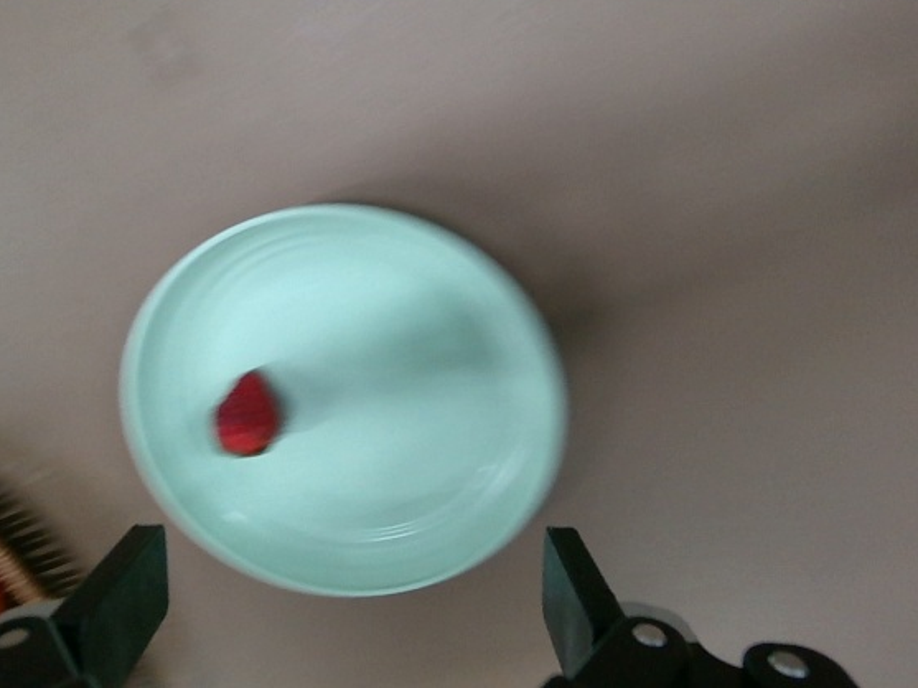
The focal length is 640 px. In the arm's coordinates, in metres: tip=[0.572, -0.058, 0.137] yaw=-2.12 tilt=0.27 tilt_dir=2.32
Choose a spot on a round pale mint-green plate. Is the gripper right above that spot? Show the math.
Round pale mint-green plate: pixel (409, 373)
Where the gripper would land: (396, 332)
Error right in the image ≈ 0.006 m
Error up in the image ≈ -0.020 m
Image right, in the arm's axes = (cos(yaw), sin(yaw)) = (cos(-2.12), sin(-2.12)) = (-0.522, -0.853)
Image up, in the arm's axes = (-sin(yaw), cos(yaw)) = (0.853, -0.522)
Move = error right × image right + error up × image up = 0.006 × (-0.522, -0.853) + (-0.020) × (0.853, -0.522) = (-0.020, 0.005) m
Target = tip + move = (0.572, -0.058) + (-0.020, 0.005) = (0.552, -0.053) m
Distance to move = √((-0.020)² + 0.005²) = 0.021 m
Lined up (within 0.02 m)? 0.021 ≥ 0.02, so no
